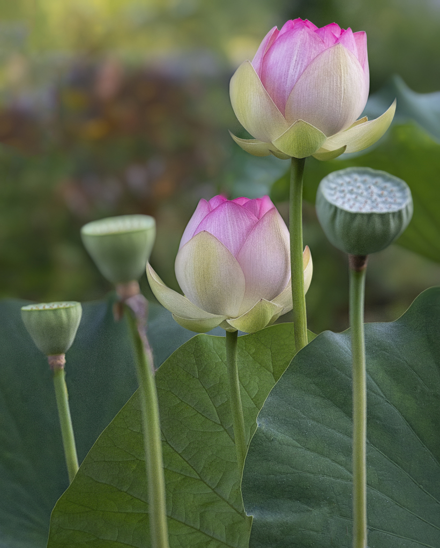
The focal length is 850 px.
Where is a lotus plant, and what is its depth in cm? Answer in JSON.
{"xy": [306, 114], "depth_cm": 80.5}
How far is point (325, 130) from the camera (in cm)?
81.8
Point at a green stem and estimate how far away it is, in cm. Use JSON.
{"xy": [297, 252], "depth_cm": 81.0}
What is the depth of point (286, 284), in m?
0.846
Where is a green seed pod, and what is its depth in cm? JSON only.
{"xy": [363, 209], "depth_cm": 70.6}
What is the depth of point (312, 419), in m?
0.907
